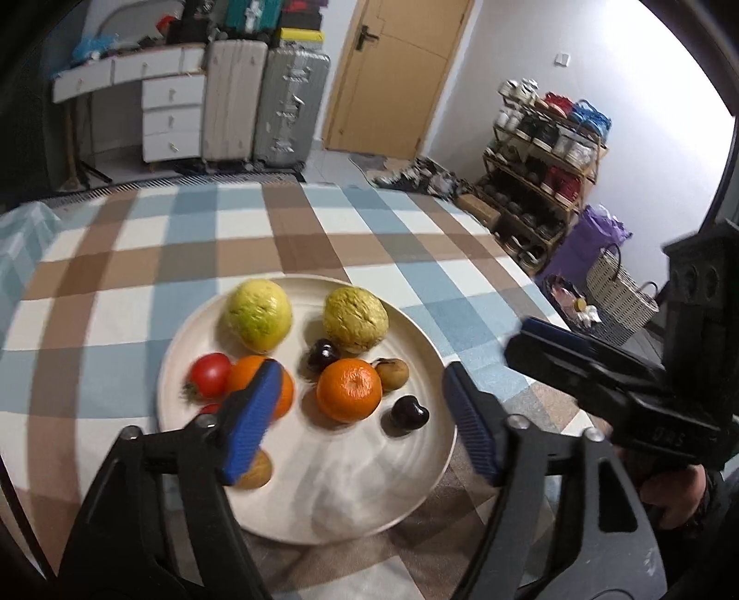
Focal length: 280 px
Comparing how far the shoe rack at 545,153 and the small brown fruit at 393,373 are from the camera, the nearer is the small brown fruit.
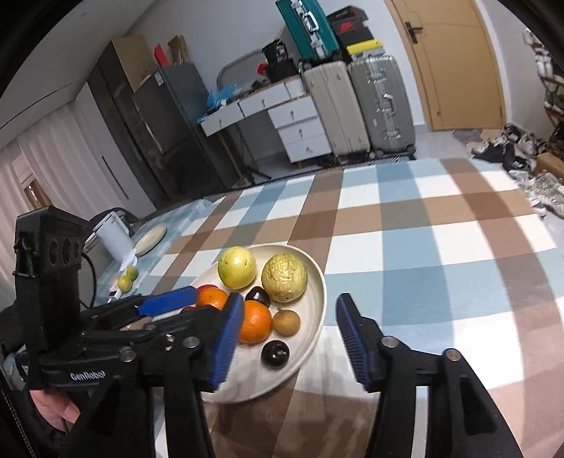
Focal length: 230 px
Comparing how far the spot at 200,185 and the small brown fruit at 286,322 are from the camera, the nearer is the small brown fruit at 286,322.
